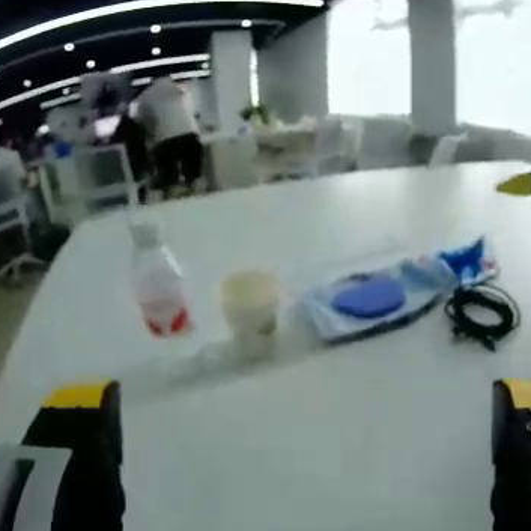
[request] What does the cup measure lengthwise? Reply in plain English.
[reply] It's about 10.1 centimetres long.
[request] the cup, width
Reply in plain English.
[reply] About 5.4 centimetres, judging by the image.
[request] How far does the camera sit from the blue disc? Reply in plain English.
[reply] Around 43.5 centimetres.
